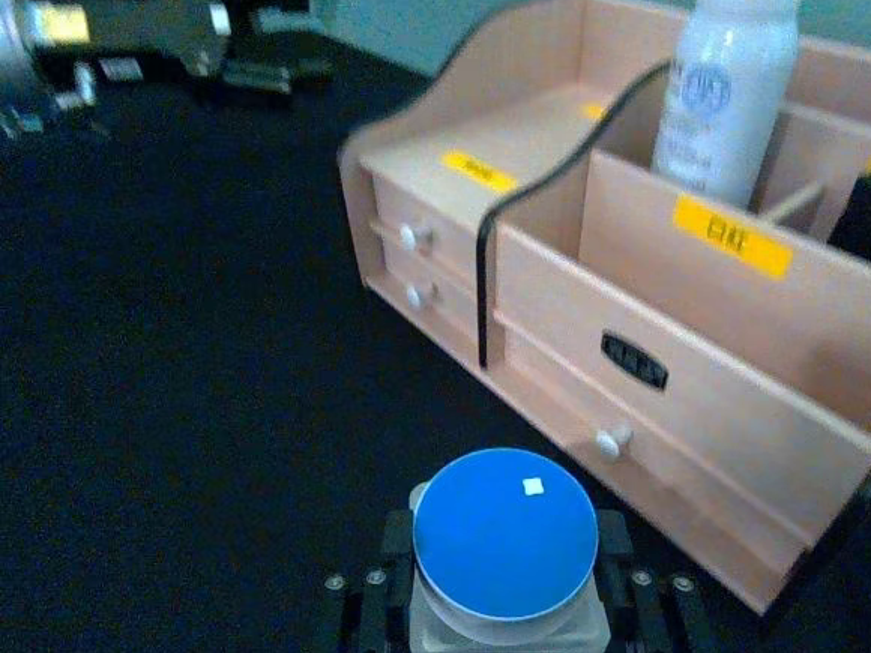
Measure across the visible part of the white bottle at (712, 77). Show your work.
True size ≈ 4.3 cm
Endpoints: (673, 65), (781, 100)
Apparent size = √((781 − 673)² + (100 − 65)²) = 114 px
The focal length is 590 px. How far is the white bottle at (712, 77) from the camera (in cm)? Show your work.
Distance = focal length × true size ÷ apparent size = 590 × 4.3 ÷ 114 = 22.3 cm
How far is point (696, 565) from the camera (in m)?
0.235
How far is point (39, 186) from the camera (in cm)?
47.4
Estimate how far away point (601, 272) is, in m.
0.295
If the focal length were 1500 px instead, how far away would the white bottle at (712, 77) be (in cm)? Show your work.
Distance = focal length × true size ÷ apparent size = 1500 × 4.3 ÷ 114 = 56.6 cm
